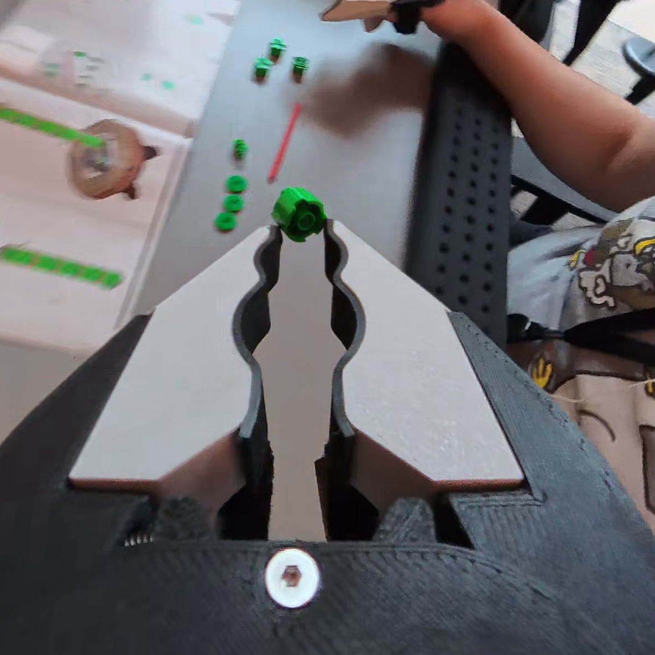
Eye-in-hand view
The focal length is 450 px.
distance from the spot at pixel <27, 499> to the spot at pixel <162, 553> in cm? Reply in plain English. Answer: They're about 2.4 centimetres apart.
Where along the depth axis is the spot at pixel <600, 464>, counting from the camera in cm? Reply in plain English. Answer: 7.2 centimetres, roughly.
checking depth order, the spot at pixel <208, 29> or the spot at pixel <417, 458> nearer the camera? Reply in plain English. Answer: The spot at pixel <417, 458>, I think.
